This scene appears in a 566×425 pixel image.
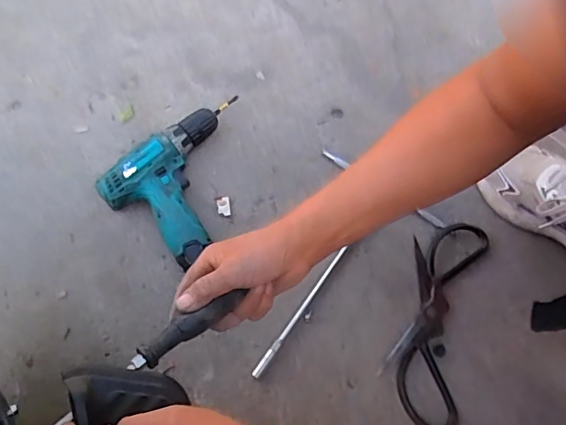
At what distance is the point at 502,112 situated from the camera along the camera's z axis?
43.4 cm

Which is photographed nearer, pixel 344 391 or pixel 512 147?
pixel 512 147

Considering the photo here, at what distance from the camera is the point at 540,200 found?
2.049 ft

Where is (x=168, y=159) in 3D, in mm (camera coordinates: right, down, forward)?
(-148, -68, 627)

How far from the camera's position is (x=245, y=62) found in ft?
2.366

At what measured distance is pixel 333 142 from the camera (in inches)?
27.34

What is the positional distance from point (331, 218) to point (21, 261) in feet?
1.346

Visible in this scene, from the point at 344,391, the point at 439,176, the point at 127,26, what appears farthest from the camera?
the point at 127,26

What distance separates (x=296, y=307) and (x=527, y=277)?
28.6 cm

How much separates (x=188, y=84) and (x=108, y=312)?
0.342m

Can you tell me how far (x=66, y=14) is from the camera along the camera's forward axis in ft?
2.376

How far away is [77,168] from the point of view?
65.7 cm

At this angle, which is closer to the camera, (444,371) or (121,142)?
(444,371)

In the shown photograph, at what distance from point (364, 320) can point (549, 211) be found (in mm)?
241

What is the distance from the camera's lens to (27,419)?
54.3 cm

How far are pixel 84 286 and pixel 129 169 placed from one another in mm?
158

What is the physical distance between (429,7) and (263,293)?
55.7cm

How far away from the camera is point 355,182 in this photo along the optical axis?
0.449 meters

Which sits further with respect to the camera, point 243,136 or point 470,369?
point 243,136

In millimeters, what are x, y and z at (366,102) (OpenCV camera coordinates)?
(115, -155, 719)

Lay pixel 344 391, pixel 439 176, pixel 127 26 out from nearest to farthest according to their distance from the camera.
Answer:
pixel 439 176
pixel 344 391
pixel 127 26

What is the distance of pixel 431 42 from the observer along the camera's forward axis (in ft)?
2.503

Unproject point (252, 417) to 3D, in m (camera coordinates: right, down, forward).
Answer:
(-0.036, 0.233, 0.567)
